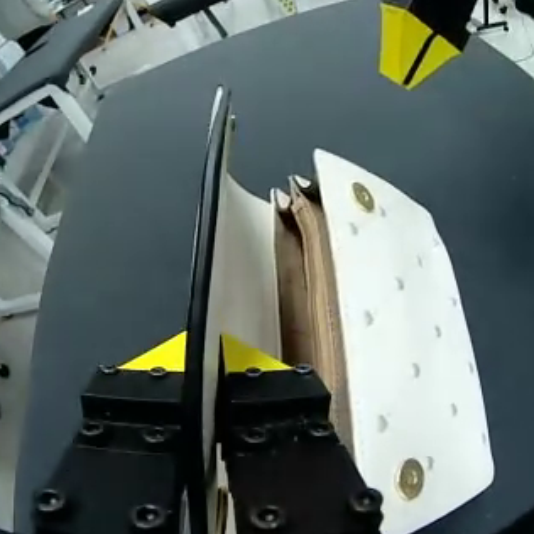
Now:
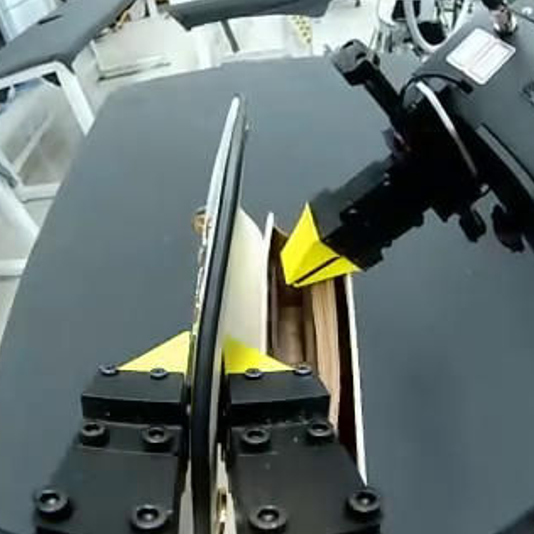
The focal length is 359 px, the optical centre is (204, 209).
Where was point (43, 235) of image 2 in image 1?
[55, 252]
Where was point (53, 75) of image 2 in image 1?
[48, 99]
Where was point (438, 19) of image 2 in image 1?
out of view
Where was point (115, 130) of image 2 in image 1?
[115, 128]
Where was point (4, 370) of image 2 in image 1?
[36, 392]
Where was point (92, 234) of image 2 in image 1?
[107, 231]
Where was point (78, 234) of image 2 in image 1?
[93, 235]
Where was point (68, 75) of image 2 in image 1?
[63, 95]
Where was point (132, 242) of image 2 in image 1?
[150, 229]
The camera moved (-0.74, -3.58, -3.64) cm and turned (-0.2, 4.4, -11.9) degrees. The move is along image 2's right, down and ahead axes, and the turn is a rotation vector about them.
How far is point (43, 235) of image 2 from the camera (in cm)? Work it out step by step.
Same point in image 1: (55, 252)
Lens distortion: too large to triangulate
Estimated depth ≈ 48.5 cm
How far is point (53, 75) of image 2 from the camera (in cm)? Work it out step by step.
Same point in image 1: (48, 99)
Lens distortion: too large to triangulate
Estimated depth ≈ 131.5 cm
